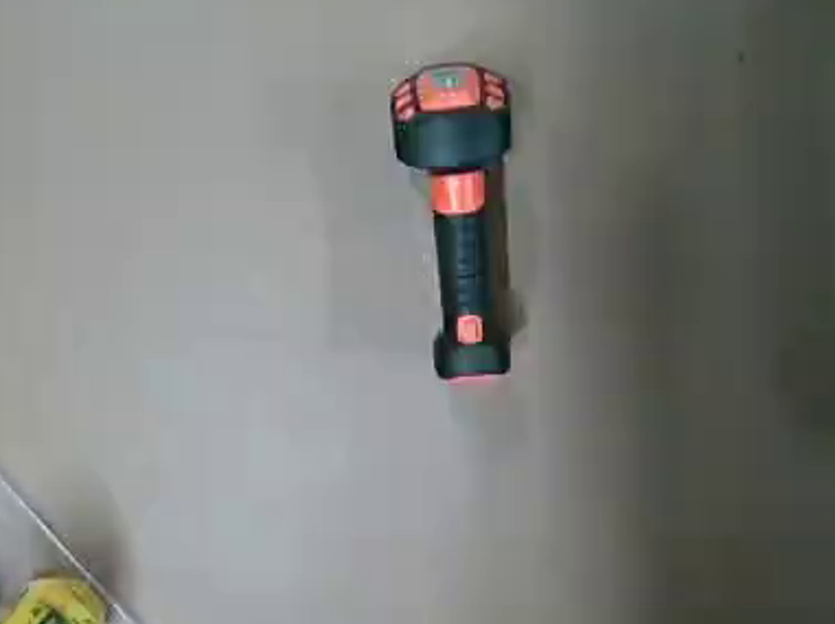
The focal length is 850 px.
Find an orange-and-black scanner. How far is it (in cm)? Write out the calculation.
Pixel: (448, 106)
Edges: (451, 64), (451, 379)
Span in pixels = 379 − 64 = 315 px
Real span ≈ 18.5 cm
Depth = focal length × real span / span in pixels = 850 × 18.5 / 315 = 49.9 cm
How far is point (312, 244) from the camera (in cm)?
57.4
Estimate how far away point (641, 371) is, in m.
0.586
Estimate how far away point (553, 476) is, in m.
0.605
